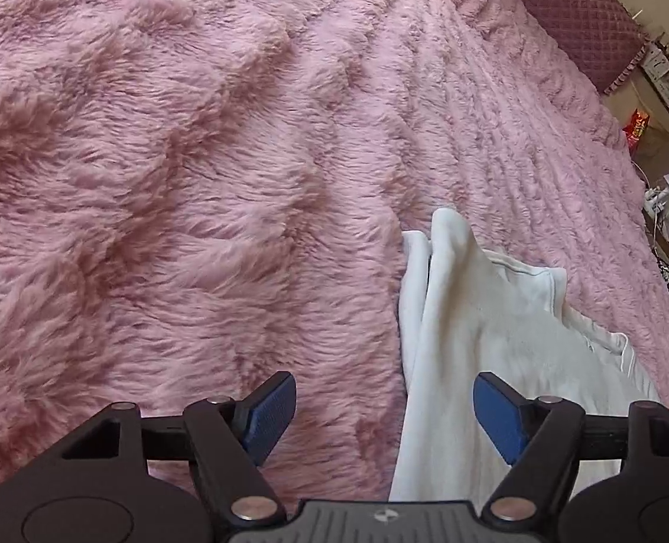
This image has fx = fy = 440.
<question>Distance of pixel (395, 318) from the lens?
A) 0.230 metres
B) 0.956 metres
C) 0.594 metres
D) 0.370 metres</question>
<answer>A</answer>
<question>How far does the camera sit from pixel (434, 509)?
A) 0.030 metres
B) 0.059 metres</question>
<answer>B</answer>
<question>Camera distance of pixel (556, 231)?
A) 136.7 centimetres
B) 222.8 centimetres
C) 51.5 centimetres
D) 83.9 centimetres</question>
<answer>C</answer>
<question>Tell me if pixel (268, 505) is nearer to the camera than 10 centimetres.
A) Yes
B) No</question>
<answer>A</answer>
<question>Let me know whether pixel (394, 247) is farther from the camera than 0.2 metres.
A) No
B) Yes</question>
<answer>B</answer>
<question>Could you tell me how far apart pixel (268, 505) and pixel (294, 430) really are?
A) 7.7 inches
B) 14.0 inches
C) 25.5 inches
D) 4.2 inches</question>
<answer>D</answer>
